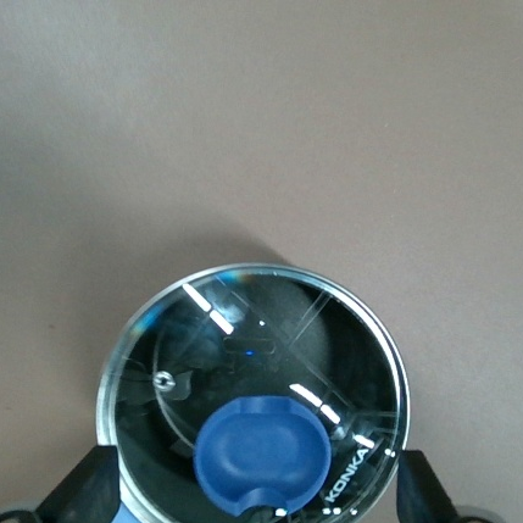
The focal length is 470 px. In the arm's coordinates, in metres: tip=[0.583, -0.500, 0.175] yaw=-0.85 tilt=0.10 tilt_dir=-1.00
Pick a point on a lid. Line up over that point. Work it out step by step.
Lid: at (254, 411)
Spot straight below the gripper: (255, 424)
Offset right in the picture ≈ 0.000 m
Offset up in the picture ≈ 0.007 m
Picture right, in the arm's axes = (cos(yaw), sin(yaw)) = (cos(-0.85), sin(-0.85)) = (0.660, -0.751)
Picture up, in the arm's axes = (-sin(yaw), cos(yaw)) = (0.751, 0.660)
Move = offset right × picture right + offset up × picture up = 0.000 × (0.660, -0.751) + 0.007 × (0.751, 0.660) = (0.005, 0.005) m
Goal = tip + move = (0.583, -0.500) + (0.005, 0.005) = (0.588, -0.495) m
Distance to move = √(0.005² + 0.005²) = 0.007 m
Lined up before moving (within 0.02 m)? 0.007 < 0.02, so yes
